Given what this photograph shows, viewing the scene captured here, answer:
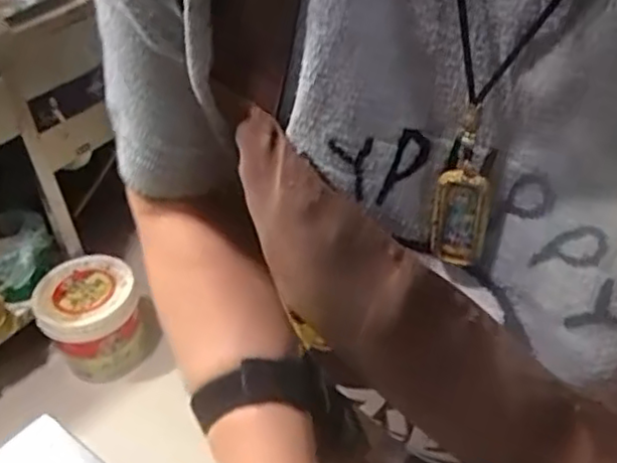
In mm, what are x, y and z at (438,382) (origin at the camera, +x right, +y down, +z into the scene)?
(53, 62, 280)

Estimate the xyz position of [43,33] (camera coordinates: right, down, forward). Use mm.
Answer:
(-564, -422, 1422)

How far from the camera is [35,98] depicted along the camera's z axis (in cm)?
143.7

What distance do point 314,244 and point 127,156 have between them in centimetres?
14.6

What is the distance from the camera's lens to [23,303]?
61.80 inches

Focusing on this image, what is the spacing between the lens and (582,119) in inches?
8.20

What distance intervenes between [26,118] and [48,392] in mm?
676

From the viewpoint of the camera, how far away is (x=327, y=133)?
250mm

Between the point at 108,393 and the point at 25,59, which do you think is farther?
the point at 108,393

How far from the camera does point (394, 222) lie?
268 millimetres

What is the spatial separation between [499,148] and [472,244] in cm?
3.8

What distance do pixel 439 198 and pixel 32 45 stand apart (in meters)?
1.356

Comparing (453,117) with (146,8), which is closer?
(453,117)

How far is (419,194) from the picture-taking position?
0.860 ft

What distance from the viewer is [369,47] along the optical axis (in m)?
0.233

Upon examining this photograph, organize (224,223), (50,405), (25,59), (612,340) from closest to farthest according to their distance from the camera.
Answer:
(612,340)
(224,223)
(25,59)
(50,405)

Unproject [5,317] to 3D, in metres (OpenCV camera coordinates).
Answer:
(-0.689, 0.196, 1.513)

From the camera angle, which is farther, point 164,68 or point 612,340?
point 164,68

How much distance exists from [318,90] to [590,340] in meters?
0.128

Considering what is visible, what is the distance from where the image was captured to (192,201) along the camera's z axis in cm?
38.5

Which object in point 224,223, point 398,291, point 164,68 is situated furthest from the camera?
point 224,223

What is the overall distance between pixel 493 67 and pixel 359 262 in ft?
0.289

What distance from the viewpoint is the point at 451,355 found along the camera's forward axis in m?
0.266
